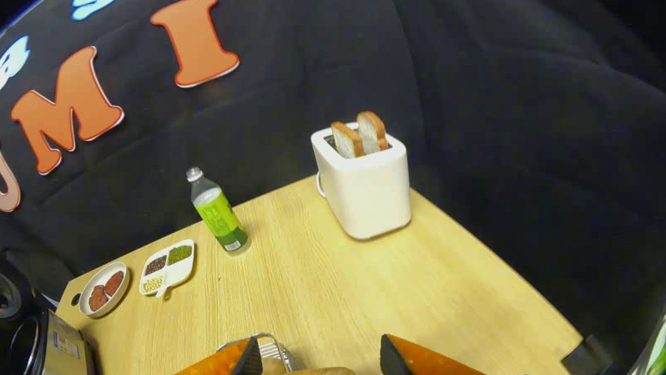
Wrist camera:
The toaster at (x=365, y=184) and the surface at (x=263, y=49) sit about 48.5 cm from each other.
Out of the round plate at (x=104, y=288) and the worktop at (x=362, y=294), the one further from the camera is the round plate.
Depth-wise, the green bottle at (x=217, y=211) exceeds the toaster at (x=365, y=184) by 6.4 cm.
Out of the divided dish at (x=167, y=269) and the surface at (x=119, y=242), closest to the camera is the divided dish at (x=167, y=269).
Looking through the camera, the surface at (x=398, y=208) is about 42.9 cm away.
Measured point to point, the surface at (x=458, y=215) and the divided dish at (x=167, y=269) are 86.5 cm apart.
